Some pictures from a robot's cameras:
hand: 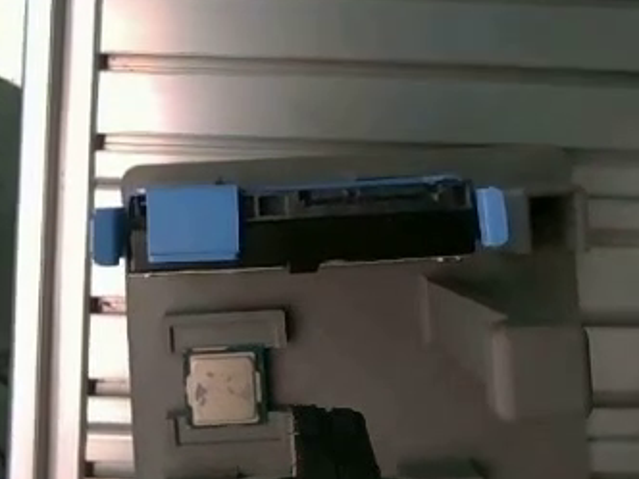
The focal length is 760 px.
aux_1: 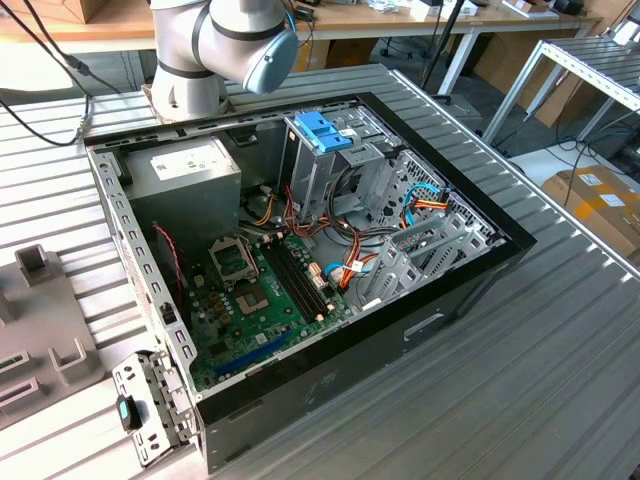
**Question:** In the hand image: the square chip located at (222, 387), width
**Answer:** 3.5 cm

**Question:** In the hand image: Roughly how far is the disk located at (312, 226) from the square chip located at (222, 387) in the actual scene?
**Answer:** 16.2 cm

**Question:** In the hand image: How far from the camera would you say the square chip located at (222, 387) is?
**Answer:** 35.0 cm

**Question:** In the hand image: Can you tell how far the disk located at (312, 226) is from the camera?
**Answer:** 21.9 cm

